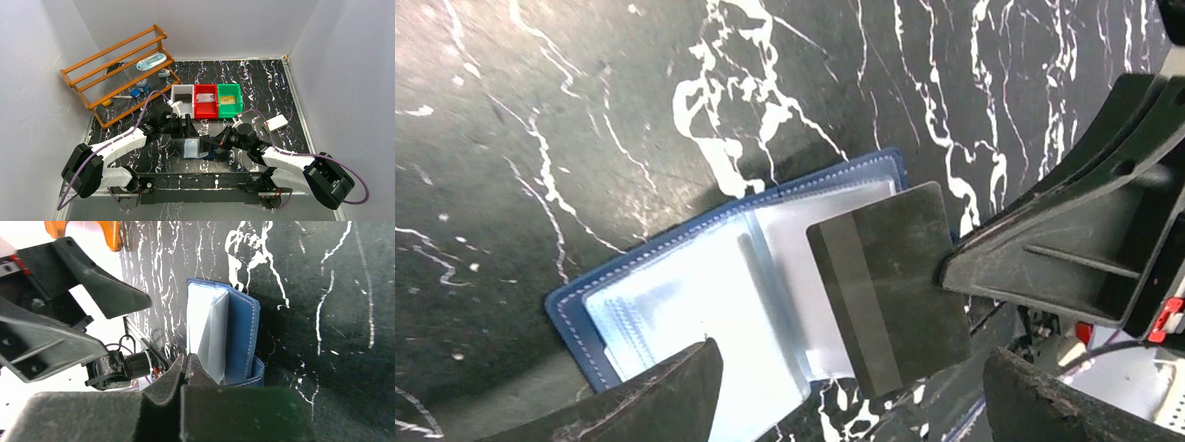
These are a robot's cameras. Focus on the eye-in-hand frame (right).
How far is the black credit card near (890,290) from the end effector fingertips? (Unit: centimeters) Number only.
6.0
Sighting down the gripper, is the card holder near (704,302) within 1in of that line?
no
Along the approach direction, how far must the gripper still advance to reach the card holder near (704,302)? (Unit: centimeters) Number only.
4.5
